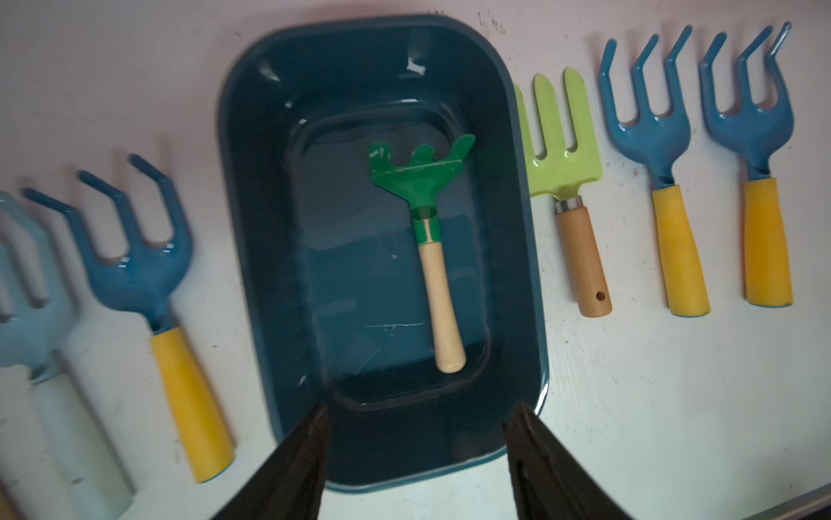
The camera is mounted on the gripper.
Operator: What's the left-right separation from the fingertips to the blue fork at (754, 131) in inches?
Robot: 11.4 inches right
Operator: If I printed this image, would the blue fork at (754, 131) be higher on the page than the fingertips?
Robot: Yes
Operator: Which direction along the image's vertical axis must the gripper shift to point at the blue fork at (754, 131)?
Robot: Up
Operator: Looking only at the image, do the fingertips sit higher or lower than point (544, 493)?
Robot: Higher
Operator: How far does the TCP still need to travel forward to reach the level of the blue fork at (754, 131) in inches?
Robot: Approximately 8.0 inches
